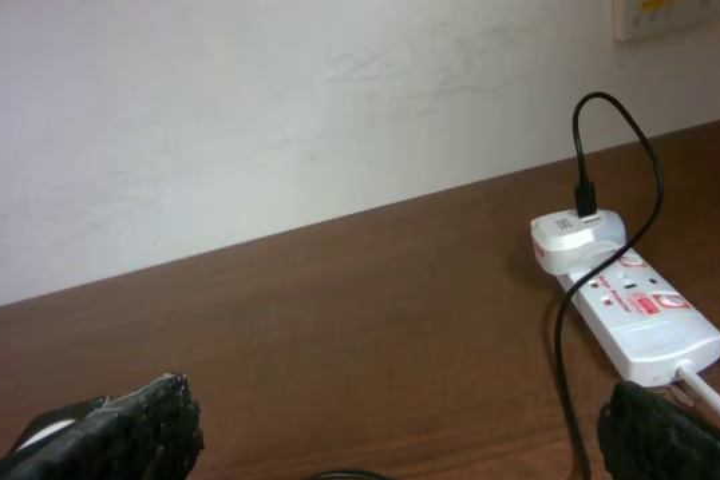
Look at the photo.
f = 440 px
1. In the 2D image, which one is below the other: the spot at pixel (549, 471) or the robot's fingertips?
the spot at pixel (549, 471)
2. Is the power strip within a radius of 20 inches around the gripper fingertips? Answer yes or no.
yes
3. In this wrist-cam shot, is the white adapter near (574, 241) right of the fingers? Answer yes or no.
yes
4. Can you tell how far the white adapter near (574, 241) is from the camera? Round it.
14 inches
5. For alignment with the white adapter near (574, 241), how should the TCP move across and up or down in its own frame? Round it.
right 5 inches; down 3 inches
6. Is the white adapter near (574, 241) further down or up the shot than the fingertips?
up
